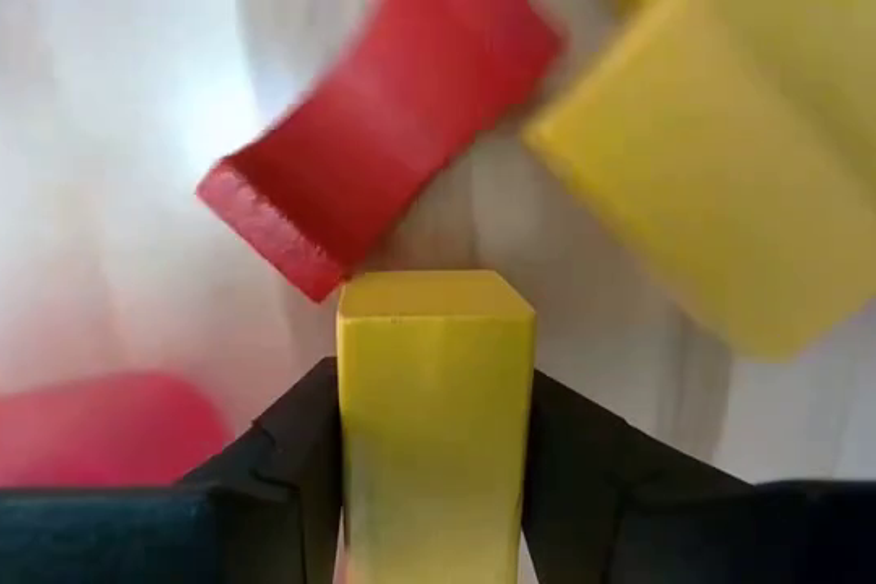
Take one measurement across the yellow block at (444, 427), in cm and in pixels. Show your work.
Physical span: about 2.8 cm
Edges: (344, 427), (526, 427)
Apparent span = 526 - 344 = 182 px
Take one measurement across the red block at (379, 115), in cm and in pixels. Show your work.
Physical span: about 2.7 cm
Edges: (334, 69), (434, 171)
Apparent span = sqrt((434 - 334)^2 + (171 - 69)^2) = 143 px
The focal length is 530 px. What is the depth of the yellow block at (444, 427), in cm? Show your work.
Depth = focal length * physical span / apparent span = 530 * 2.8 / 182 = 8.2 cm
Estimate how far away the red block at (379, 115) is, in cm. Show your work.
Depth = focal length * physical span / apparent span = 530 * 2.7 / 143 = 10.0 cm
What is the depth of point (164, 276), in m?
0.13
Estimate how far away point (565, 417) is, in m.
0.08
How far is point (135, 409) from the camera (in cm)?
13.0
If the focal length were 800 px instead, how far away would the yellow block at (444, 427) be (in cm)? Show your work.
Depth = focal length * physical span / apparent span = 800 * 2.8 / 182 = 12.3 cm
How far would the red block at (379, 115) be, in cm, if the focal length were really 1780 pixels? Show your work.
Depth = focal length * physical span / apparent span = 1780 * 2.7 / 143 = 33.6 cm
